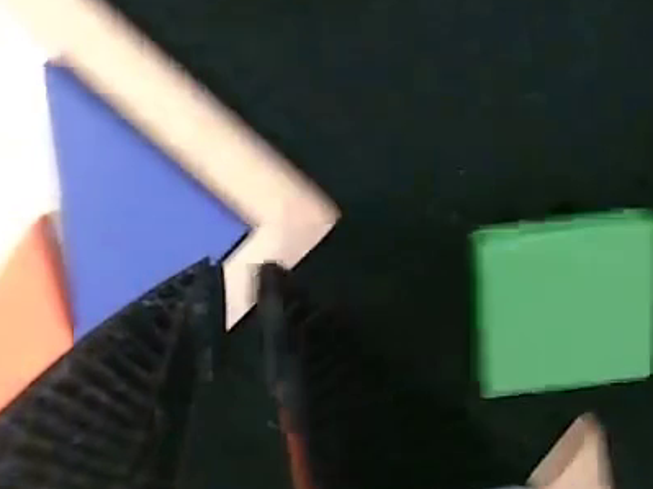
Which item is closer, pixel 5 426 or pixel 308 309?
pixel 5 426

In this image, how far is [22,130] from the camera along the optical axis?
0.133 metres

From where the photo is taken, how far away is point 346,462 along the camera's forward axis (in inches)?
3.50

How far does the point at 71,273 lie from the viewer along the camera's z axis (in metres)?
0.141

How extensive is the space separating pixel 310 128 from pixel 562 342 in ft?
0.221

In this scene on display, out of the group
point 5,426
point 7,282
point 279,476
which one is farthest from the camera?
point 279,476

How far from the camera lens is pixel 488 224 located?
0.155 metres

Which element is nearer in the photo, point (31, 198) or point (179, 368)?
point (179, 368)

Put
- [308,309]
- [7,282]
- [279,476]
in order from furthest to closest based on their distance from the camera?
[279,476] > [7,282] > [308,309]

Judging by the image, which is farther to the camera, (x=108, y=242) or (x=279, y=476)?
(x=279, y=476)

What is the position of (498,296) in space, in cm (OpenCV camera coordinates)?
(3.4, 1.0, 15.1)

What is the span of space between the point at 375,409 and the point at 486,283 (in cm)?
6.0

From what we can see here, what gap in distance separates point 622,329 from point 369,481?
0.090 meters

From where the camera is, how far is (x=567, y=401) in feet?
0.571

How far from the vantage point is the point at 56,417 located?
9.3cm

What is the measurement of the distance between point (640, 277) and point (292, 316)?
0.250 feet

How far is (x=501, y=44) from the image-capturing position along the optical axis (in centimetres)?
14.1

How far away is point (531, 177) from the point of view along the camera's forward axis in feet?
0.498

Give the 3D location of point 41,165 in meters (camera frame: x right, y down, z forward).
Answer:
(-0.054, -0.015, 0.137)

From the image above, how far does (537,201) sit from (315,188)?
0.149 ft

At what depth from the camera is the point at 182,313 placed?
0.115m

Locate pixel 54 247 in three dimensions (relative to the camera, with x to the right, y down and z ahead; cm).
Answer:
(-5.2, 0.1, 14.1)
